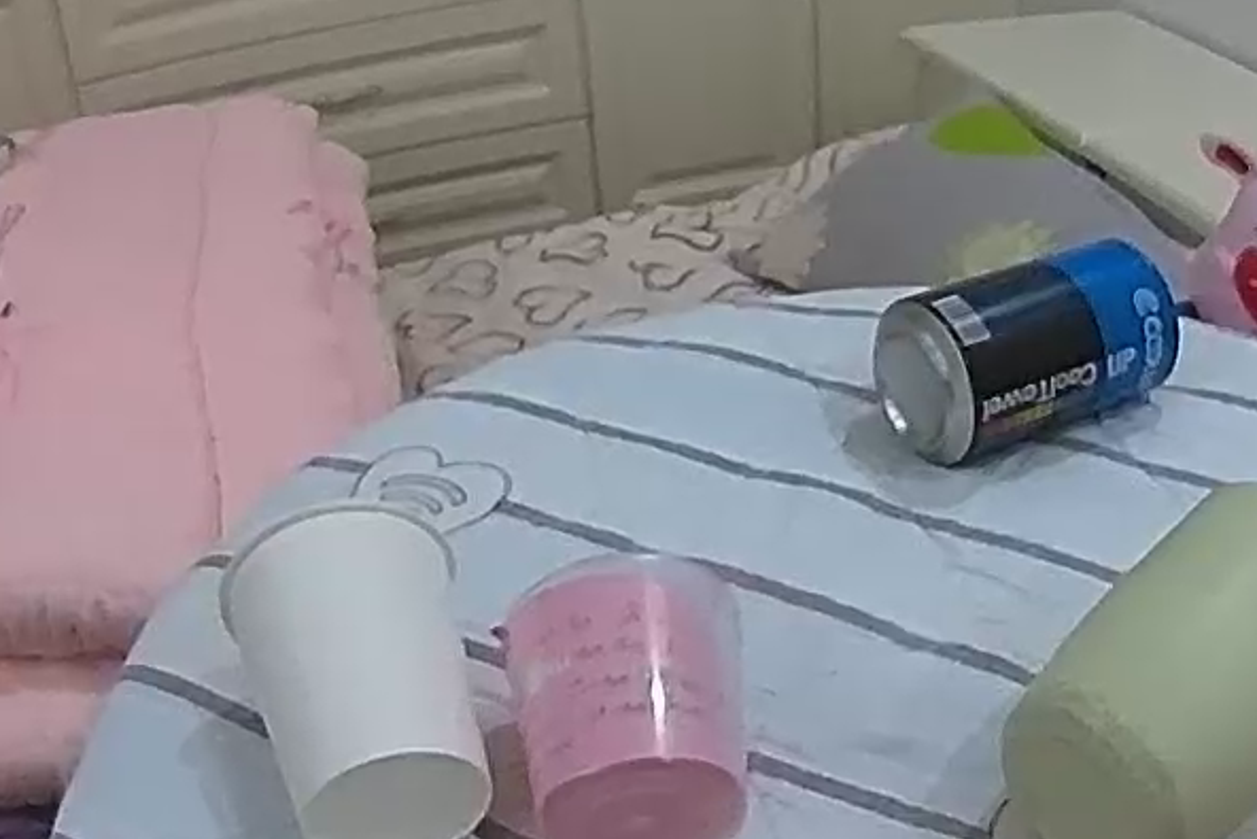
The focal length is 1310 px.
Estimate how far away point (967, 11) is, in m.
2.105
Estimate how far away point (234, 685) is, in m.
0.411
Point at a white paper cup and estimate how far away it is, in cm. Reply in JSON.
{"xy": [330, 602], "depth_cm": 35.2}
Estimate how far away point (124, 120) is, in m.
1.420
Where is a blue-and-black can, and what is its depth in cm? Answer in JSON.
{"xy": [990, 362], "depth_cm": 45.4}
